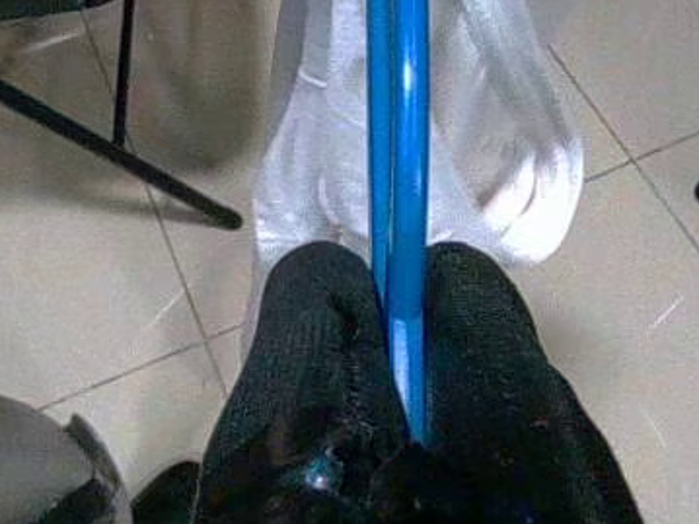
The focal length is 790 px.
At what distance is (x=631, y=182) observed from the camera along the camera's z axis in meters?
0.954

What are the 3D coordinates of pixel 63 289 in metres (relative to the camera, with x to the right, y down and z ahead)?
(-0.353, 0.034, 0.956)

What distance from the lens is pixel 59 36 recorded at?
43.78 inches

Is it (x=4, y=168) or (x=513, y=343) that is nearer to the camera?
(x=513, y=343)

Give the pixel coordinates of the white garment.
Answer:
(485, 96)

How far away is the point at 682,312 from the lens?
892mm

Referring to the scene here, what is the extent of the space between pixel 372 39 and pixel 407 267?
34 mm

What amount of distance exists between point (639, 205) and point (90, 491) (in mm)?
705

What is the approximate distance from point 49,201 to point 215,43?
31.2 centimetres

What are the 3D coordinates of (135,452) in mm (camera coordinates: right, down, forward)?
(-237, 210, 868)

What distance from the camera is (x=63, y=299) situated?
3.119 feet

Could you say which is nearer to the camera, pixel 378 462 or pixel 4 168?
pixel 378 462

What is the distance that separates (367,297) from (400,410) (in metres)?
0.016

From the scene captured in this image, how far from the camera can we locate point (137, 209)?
39.15 inches

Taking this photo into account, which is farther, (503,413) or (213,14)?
(213,14)

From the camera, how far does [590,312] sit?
89.9 cm

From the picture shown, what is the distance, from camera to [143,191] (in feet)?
3.298

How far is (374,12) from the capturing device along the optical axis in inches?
4.05

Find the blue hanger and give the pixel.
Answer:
(396,112)
